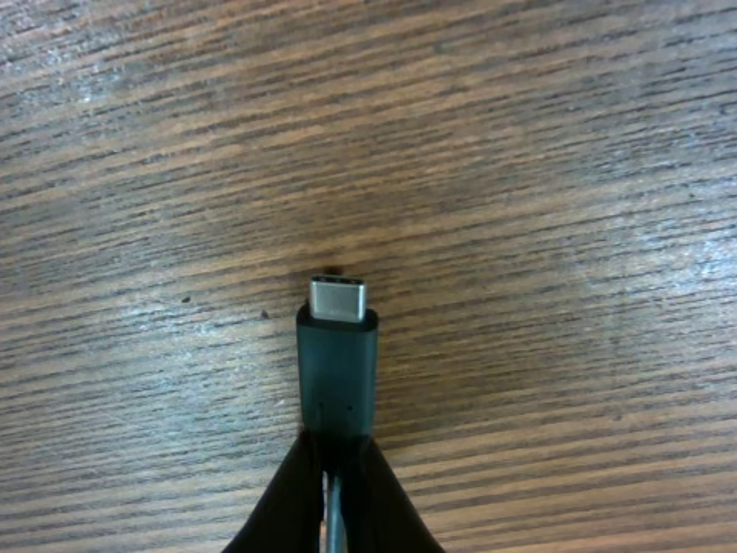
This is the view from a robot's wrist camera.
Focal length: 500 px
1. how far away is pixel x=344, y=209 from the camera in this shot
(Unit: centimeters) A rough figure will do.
7 centimeters.
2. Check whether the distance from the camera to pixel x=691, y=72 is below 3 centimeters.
No.
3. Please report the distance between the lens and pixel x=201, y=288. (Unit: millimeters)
74 millimeters.
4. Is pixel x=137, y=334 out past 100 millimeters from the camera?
No.
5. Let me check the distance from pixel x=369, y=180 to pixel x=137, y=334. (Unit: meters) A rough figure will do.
0.04 meters.
